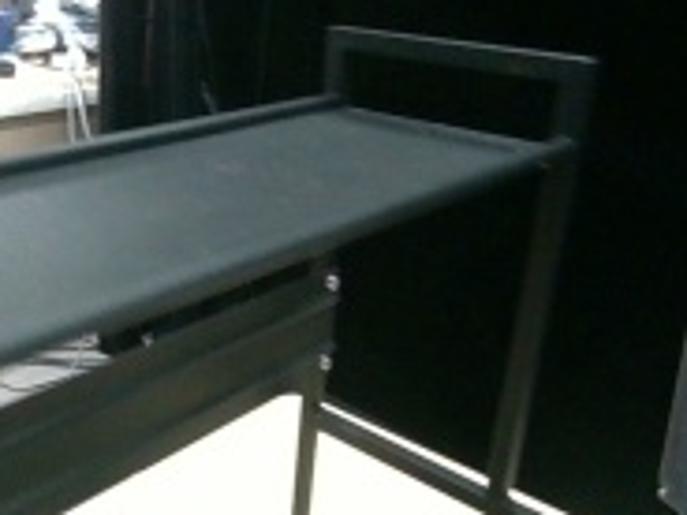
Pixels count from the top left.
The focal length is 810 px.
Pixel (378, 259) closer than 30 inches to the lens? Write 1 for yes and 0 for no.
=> 0
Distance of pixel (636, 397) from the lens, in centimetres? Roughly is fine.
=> 115 centimetres
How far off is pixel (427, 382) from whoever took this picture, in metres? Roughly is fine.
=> 1.32 metres
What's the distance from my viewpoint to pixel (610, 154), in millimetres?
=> 1115 millimetres
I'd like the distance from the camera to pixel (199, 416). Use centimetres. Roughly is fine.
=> 37 centimetres
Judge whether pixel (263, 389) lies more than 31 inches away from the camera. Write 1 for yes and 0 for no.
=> 0
